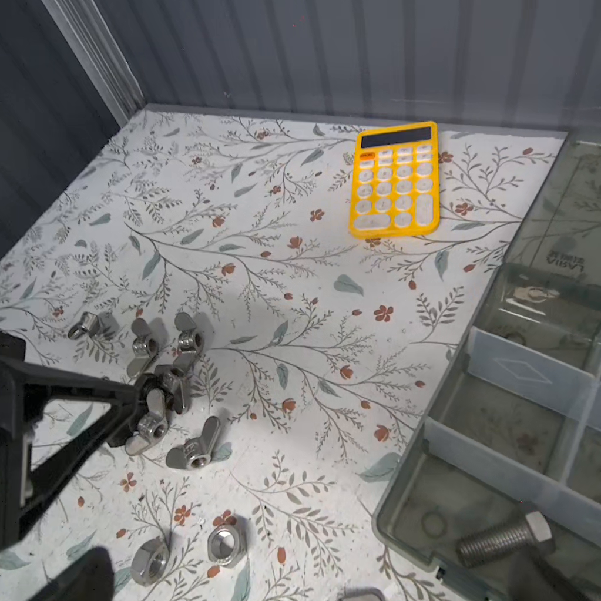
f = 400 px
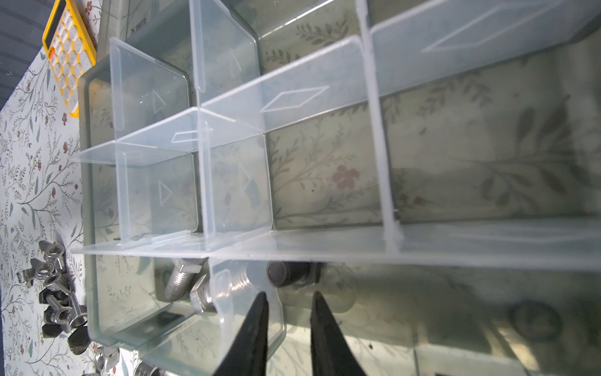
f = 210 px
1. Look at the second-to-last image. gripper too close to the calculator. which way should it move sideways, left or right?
left
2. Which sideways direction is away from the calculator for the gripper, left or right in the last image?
right
